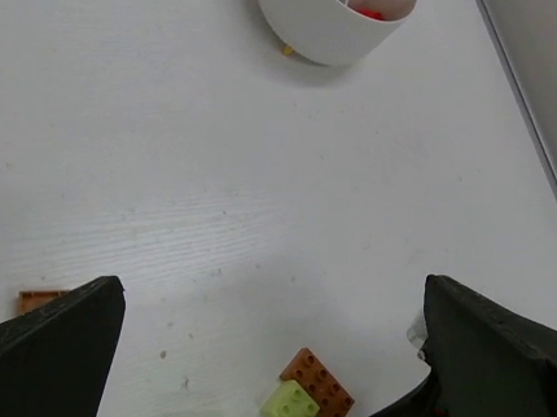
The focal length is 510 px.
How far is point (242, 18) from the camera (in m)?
0.502
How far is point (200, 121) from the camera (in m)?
0.442
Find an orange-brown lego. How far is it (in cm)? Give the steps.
Location: (305, 369)
Opposite edges: (292, 360), (343, 416)
Size in pixels = √((343 − 292)² + (416 − 360)²) = 76 px
True size ≈ 6.4 cm
Distance from the camera = focal length × true size ÷ size in pixels = 510 × 6.4 ÷ 76 = 42.9 cm
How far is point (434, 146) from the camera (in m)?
0.590
